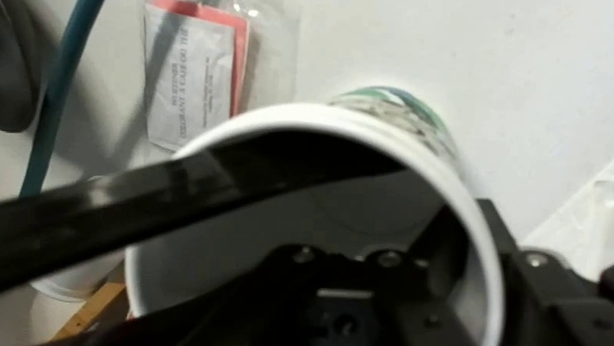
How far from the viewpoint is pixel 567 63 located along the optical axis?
0.207 meters

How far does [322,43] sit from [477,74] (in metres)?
0.064

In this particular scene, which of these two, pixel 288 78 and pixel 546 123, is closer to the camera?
pixel 546 123

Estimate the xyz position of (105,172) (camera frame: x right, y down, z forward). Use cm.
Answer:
(-10.0, 0.0, 29.6)

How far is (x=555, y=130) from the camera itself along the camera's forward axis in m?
0.217

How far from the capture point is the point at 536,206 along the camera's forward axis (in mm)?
231

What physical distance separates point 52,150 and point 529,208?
0.709 feet

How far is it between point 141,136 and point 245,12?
0.083 m

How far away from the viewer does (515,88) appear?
8.53 inches

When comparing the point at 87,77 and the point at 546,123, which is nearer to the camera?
the point at 546,123

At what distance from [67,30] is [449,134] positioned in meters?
0.156

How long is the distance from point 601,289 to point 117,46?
226 millimetres

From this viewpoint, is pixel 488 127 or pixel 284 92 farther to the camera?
pixel 284 92

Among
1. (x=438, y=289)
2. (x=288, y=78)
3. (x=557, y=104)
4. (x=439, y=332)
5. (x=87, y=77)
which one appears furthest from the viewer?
(x=87, y=77)

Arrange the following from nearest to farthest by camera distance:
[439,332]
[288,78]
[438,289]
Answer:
[439,332] → [438,289] → [288,78]

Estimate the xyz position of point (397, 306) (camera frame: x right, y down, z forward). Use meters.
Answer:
(0.017, 0.025, 0.105)

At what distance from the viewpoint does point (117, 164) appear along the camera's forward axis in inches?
11.46

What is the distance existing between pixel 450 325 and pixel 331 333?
22mm

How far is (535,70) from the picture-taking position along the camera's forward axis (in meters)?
0.212

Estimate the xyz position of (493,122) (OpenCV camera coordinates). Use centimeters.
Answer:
(7.5, -2.0, 22.5)

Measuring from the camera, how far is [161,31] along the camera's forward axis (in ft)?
0.825

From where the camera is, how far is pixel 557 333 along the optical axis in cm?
9.6

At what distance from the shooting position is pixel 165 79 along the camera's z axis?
0.847 feet
